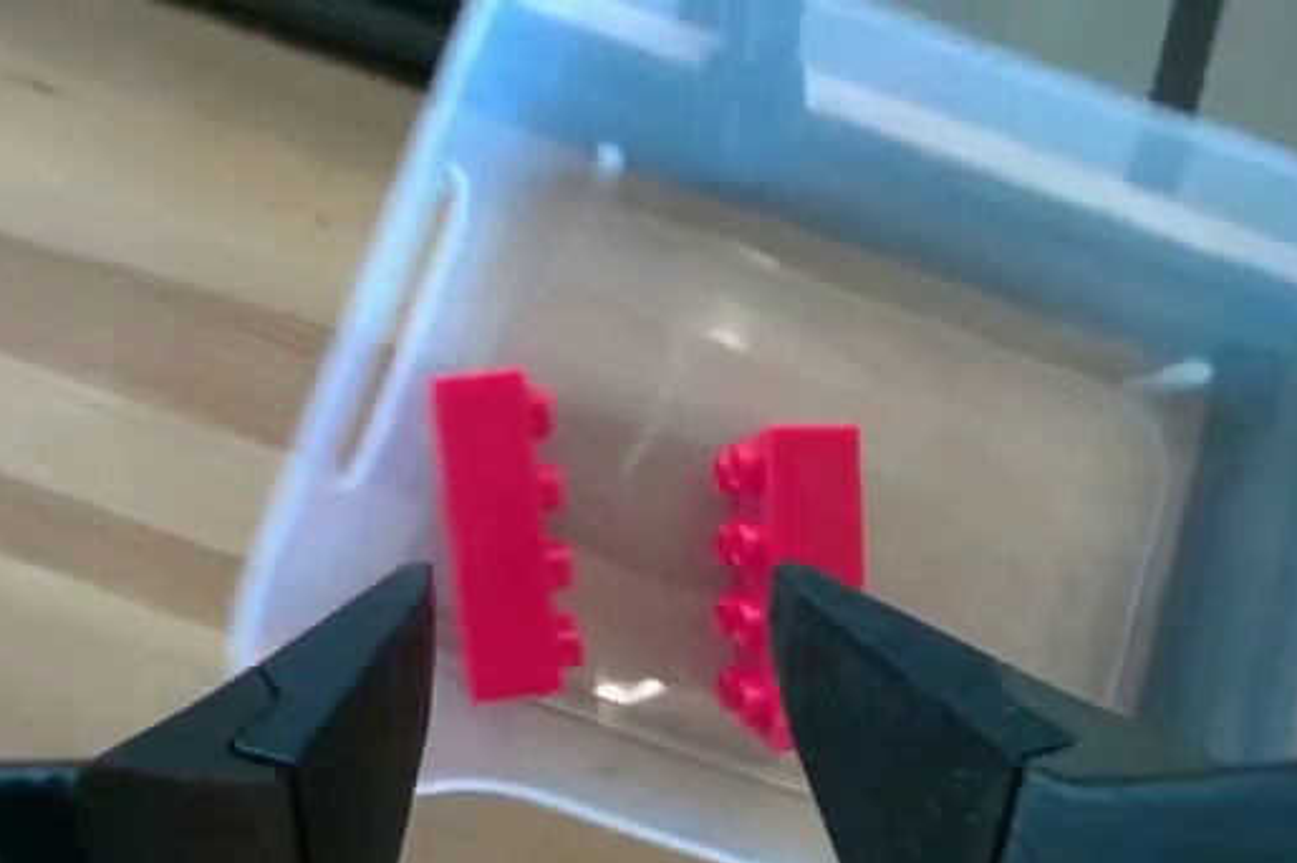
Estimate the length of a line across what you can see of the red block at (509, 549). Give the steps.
Actual size ~ 6.3 cm
Opposite edges: (488, 373), (526, 693)
Size in the image = sqrt((526 - 488)**2 + (693 - 373)**2) = 322 px
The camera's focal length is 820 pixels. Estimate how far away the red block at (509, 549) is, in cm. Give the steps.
Depth = focal length * actual size / size in the image = 820 * 6.3 / 322 = 16.0 cm
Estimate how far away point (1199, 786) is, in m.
0.047
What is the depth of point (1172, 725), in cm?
19.2
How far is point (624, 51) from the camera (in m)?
0.164
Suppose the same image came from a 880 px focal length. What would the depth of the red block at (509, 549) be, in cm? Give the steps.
Depth = focal length * actual size / size in the image = 880 * 6.3 / 322 = 17.2 cm
